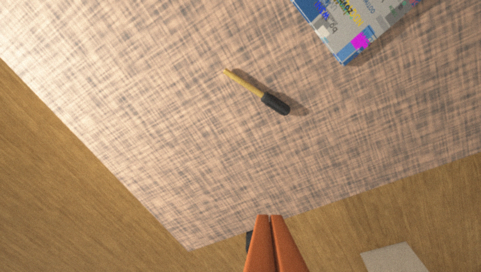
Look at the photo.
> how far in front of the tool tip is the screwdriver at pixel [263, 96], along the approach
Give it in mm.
Around 214 millimetres
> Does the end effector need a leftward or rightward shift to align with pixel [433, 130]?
Right
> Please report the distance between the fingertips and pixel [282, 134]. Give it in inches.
Around 9.4 inches
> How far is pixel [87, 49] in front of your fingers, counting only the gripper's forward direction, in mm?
Around 234 millimetres
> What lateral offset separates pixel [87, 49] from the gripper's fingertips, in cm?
Left by 24.5 centimetres
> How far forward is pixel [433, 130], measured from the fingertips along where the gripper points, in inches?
Around 8.8 inches
